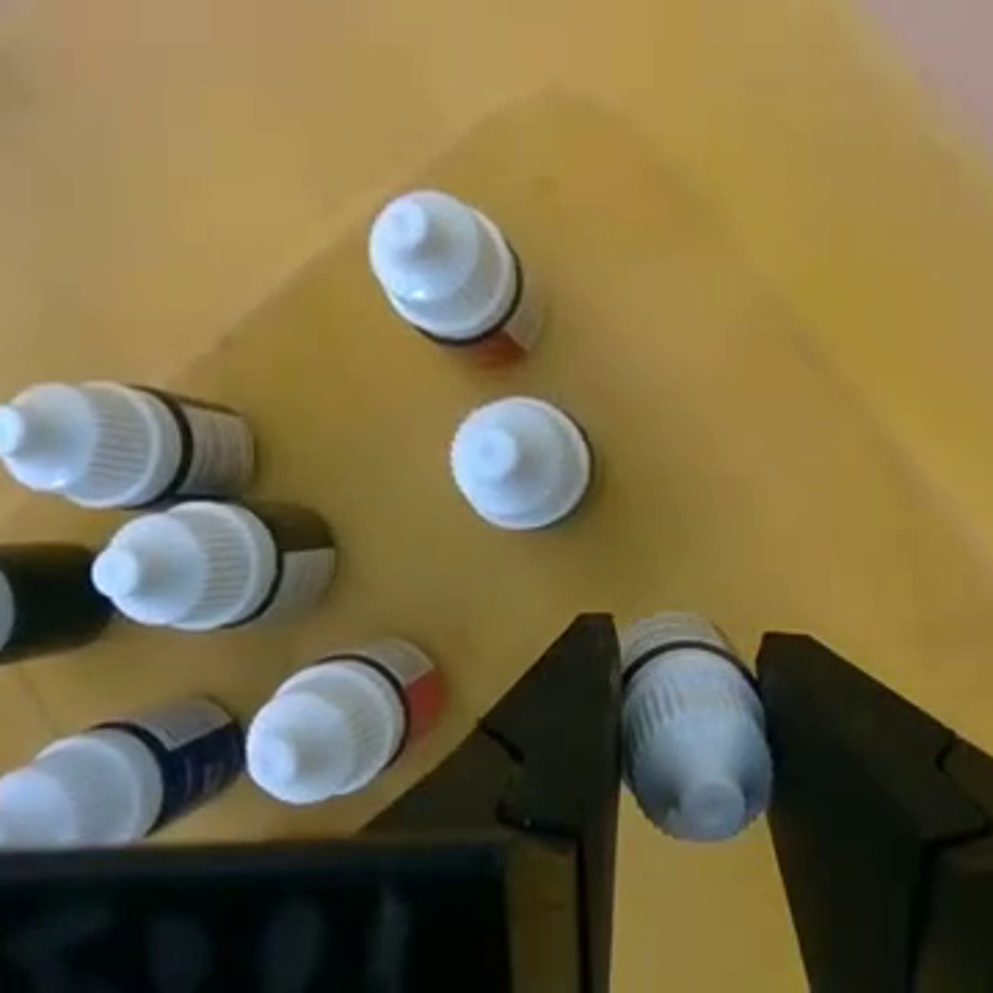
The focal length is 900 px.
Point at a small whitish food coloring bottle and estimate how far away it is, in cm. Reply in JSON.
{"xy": [354, 707], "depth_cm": 11.6}
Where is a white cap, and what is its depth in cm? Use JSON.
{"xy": [519, 453], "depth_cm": 10.6}
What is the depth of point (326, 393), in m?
0.155
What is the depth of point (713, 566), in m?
0.150
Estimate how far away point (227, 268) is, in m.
0.156
